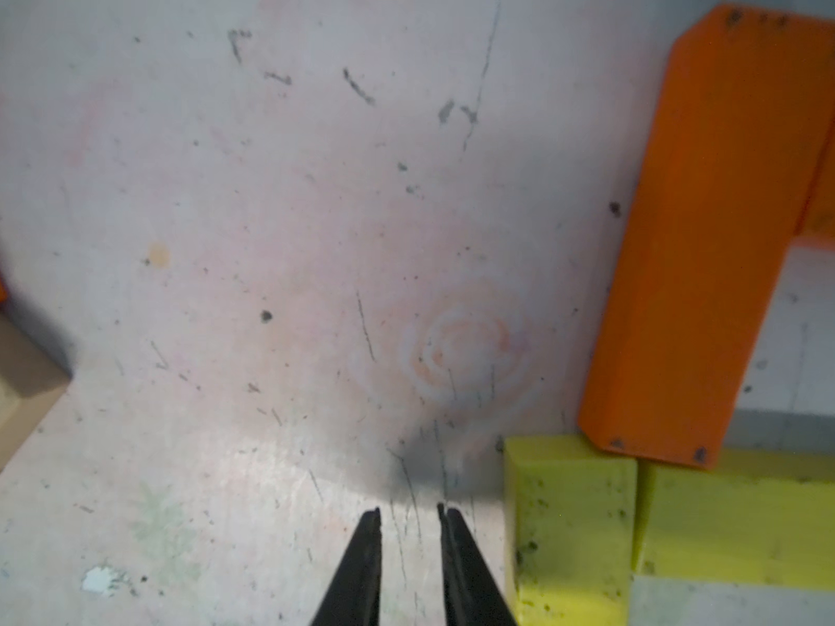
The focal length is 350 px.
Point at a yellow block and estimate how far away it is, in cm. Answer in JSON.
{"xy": [569, 520], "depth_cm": 9.1}
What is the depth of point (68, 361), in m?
0.11
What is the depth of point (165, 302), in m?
0.10
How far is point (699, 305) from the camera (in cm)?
8.0
